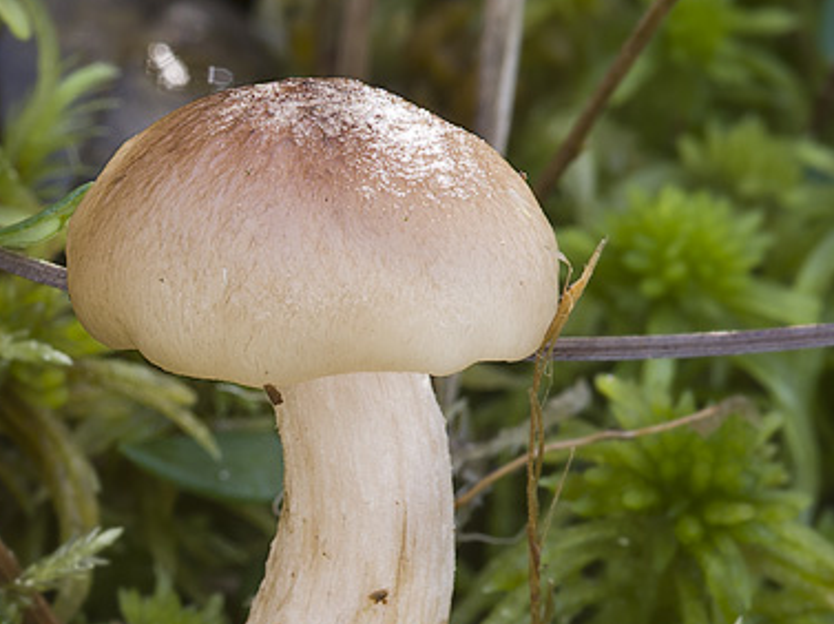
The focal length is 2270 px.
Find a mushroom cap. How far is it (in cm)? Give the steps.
Location: (310, 242)
Edge pixels: (67, 233), (558, 255)
Size in the image = √((558 - 67)² + (255 - 233)²) = 491 px
Actual size ≈ 3.3 cm
Distance from the camera = focal length · actual size / size in the image = 2270 · 3.3 / 491 = 15.3 cm
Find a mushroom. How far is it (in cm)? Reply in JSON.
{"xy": [366, 512], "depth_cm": 16.5}
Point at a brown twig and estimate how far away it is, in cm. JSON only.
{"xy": [540, 463], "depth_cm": 18.5}
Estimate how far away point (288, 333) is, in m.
0.150
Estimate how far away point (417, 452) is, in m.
0.166
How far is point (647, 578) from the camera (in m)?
0.199
